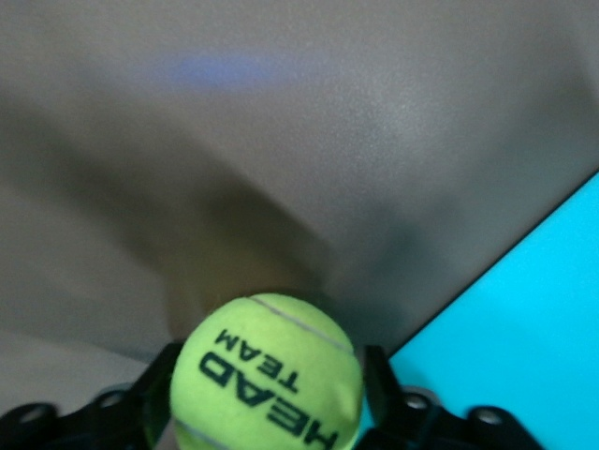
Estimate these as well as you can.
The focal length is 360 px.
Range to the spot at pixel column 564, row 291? The camera is separated from the spot at pixel column 564, row 291 by 19.2 centimetres.
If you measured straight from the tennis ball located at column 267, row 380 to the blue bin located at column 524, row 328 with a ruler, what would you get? The distance separating the tennis ball located at column 267, row 380 and the blue bin located at column 524, row 328 is roughly 16.0 centimetres.
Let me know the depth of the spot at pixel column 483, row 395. Looking through the camera, the spot at pixel column 483, row 395 is about 22.2 centimetres away.
